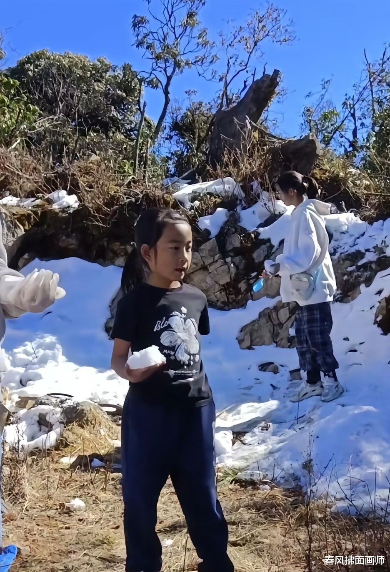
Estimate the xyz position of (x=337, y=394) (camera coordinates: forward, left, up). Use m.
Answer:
(3.71, -1.06, -0.81)

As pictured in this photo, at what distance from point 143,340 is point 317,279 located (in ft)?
7.35

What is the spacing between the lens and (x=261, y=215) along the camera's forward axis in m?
6.30

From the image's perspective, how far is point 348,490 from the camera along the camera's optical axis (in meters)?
2.51

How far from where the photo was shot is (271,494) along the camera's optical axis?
260 cm

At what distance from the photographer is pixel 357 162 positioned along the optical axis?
9539mm

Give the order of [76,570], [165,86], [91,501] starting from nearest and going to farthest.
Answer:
[76,570]
[91,501]
[165,86]

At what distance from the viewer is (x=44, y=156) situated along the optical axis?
8383mm

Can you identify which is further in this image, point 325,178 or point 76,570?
point 325,178

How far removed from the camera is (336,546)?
1916 mm

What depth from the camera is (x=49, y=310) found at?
619cm

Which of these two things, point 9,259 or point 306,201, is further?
point 9,259

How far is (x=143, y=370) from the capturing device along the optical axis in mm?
1525

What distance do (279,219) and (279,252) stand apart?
0.52 metres

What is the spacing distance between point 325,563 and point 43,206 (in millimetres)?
5792

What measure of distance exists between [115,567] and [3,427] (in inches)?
62.1

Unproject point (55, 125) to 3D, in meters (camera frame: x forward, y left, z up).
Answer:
(10.87, 3.04, 3.49)

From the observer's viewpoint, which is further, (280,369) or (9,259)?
(9,259)

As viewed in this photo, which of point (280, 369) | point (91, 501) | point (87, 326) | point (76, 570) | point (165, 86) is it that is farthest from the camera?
point (165, 86)

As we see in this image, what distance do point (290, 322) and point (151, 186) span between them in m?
2.89

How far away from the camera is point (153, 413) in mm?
1610

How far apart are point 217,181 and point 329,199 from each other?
154 cm

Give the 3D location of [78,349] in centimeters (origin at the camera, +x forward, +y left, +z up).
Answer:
(543, 127, -69)
